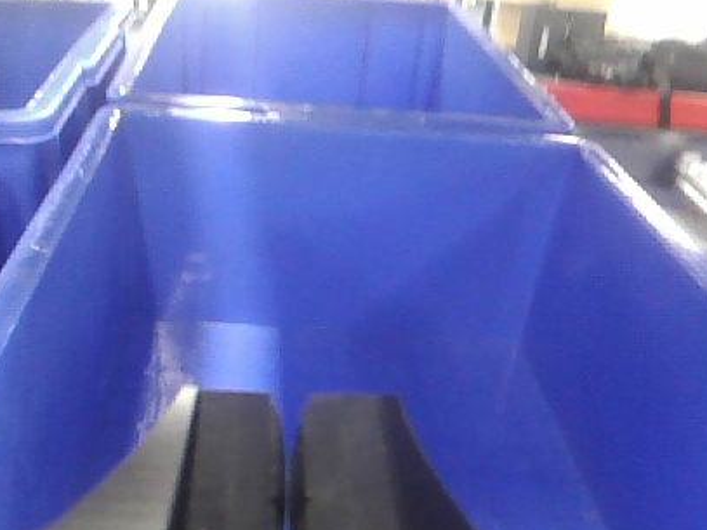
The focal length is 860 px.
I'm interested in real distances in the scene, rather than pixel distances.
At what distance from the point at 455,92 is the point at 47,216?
611 millimetres

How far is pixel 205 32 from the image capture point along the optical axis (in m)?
1.00

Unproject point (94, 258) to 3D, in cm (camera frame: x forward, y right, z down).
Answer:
(48.5, -15.0, -0.4)

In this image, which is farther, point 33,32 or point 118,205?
point 33,32

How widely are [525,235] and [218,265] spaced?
0.23 metres

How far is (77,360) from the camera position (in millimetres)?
450

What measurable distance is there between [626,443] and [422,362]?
0.582ft

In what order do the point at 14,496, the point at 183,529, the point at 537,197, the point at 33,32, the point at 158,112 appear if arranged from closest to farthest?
the point at 183,529 → the point at 14,496 → the point at 158,112 → the point at 537,197 → the point at 33,32

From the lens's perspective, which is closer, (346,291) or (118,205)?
(118,205)

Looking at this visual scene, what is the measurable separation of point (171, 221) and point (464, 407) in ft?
0.81

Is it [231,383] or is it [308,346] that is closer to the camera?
[231,383]

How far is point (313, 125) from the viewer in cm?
60.0

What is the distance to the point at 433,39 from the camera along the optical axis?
1037mm

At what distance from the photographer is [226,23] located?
1.00 metres

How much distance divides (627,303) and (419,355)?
0.18 meters

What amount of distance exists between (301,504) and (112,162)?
0.48m

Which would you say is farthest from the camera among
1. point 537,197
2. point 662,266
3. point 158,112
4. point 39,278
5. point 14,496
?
point 537,197

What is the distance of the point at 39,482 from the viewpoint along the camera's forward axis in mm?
383

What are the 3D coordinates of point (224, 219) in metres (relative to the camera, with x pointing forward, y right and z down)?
(0.621, -0.094, -0.033)

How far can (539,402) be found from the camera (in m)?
0.63

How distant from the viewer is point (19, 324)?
1.129 ft

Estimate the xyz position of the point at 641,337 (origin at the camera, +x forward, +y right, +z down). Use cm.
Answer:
(50.6, 16.1, 4.1)

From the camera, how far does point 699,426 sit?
442 mm
